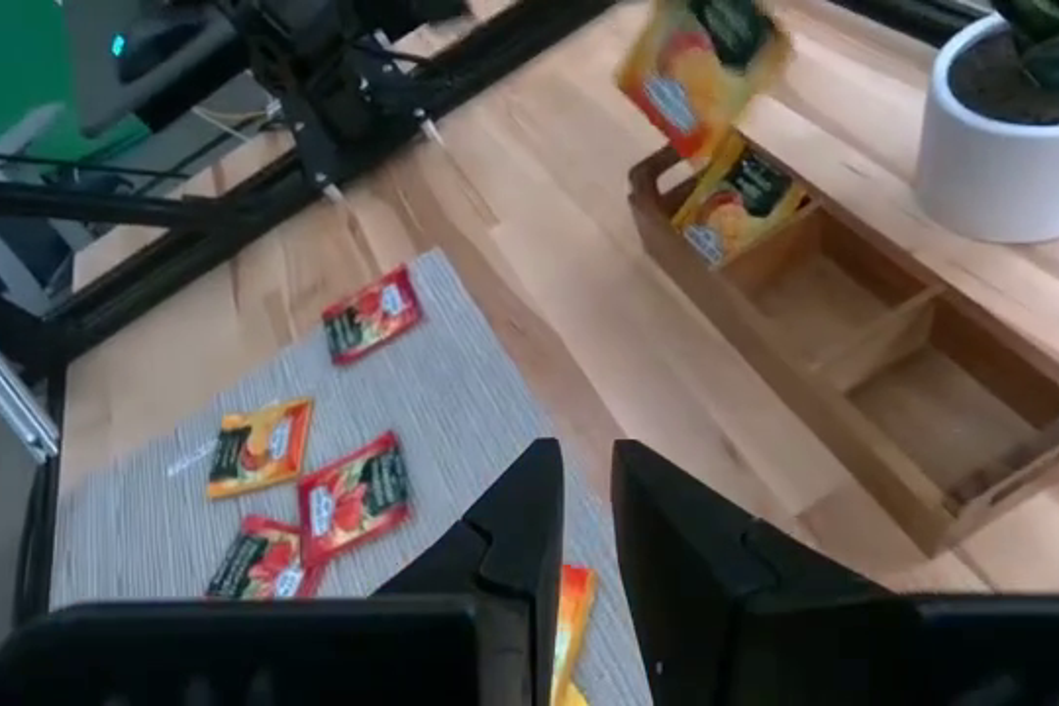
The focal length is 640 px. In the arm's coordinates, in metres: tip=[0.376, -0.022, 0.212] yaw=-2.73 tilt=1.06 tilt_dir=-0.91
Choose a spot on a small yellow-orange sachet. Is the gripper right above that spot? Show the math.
Small yellow-orange sachet: at (693, 57)
Where the gripper would land: (764, 682)
Error right in the picture: about 0.036 m (as if seen from straight overhead; perspective puts the point's pixel left of the landing spot)
Error up in the picture: about 0.233 m
Picture right, in the arm's axes = (cos(yaw), sin(yaw)) = (cos(-2.73), sin(-2.73)) = (-0.916, -0.400)
Picture up, in the arm's axes = (-sin(yaw), cos(yaw)) = (0.400, -0.916)
Move = error right * picture right + error up * picture up = 0.036 * (-0.916, -0.400) + 0.233 * (0.400, -0.916) = (0.060, -0.228) m
New position = tip + move = (0.376, -0.022) + (0.060, -0.228) = (0.436, -0.250) m
Distance to move = sqrt(0.060^2 + (-0.228)^2) = 0.236 m
Lined up (within 0.02 m)? 0.236 >= 0.02, so no
